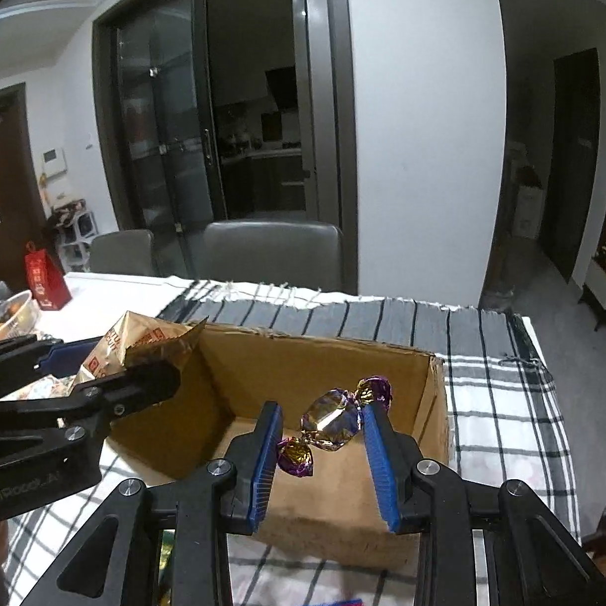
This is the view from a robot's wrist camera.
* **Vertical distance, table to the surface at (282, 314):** 0.0 cm
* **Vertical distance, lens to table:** 31.2 cm
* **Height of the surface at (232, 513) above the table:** 23.6 cm
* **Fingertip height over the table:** 20.5 cm
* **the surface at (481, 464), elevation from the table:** 0.0 cm
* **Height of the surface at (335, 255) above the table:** 5.1 cm
